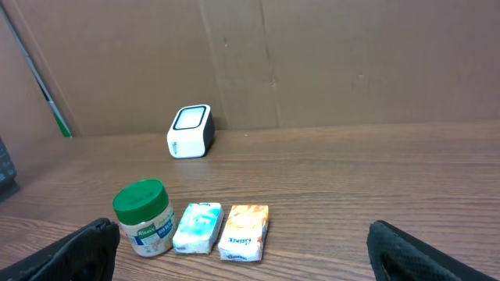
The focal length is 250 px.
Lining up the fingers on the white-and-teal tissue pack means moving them 7 cm left and 18 cm down.
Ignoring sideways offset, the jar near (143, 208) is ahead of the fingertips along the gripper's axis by 17 cm.
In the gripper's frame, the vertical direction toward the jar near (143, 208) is down.
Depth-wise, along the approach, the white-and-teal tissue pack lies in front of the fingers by 17 cm.
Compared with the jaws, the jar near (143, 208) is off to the left.
